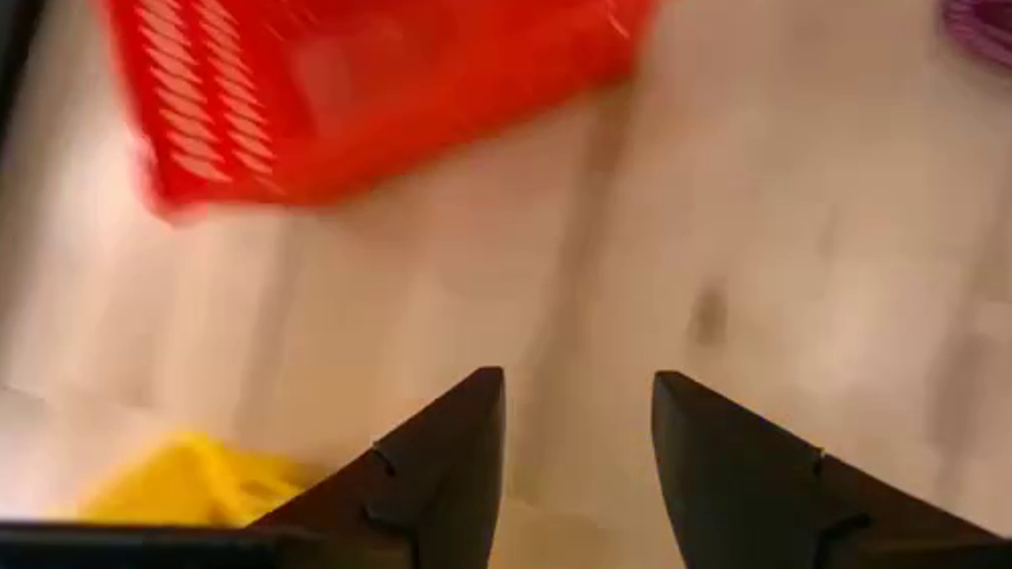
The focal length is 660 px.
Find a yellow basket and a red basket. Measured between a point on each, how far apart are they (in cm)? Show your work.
Yellow basket: at (196, 484), depth ≈ 18.0 cm
Red basket: at (368, 43), depth ≈ 23.7 cm
Difference in the image plane ≈ 14.6 cm
Depth difference = 23.7 − 18.0 = 5.7 cm
Distance = √(difference in the image plane² + depth difference²) = √(14.6² + 5.7²) = 15.7 cm
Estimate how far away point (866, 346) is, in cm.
18.8
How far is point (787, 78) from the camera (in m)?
0.20
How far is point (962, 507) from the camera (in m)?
0.18
